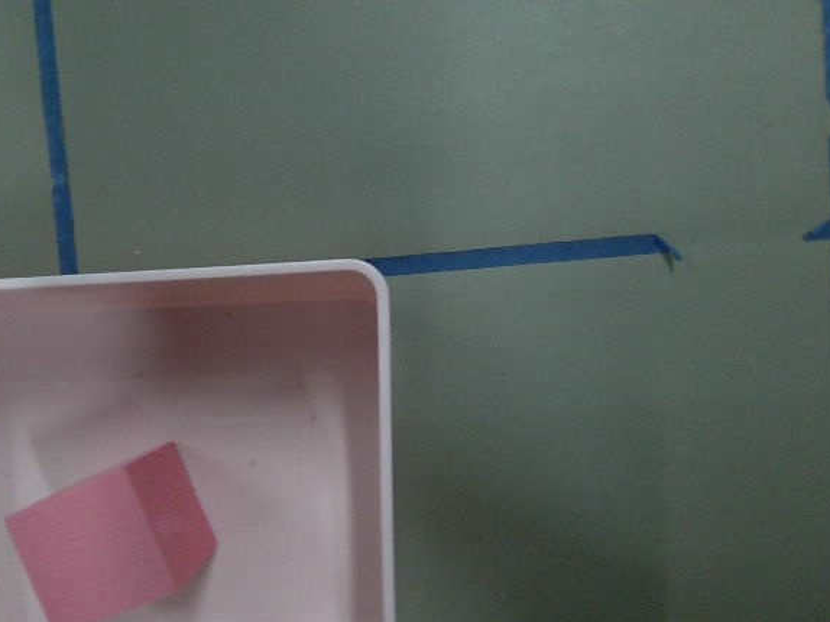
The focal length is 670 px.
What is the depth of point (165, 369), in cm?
35.8
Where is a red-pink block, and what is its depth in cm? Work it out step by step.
Location: (112, 543)
Edges: (88, 479), (142, 604)
Span in pixels = √((142 − 88)² + (604 − 479)²) = 136 px
True span ≈ 6.1 cm
Depth = focal length × true span / span in pixels = 670 × 6.1 / 136 = 30.1 cm
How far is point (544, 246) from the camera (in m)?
0.341
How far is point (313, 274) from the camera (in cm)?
25.7
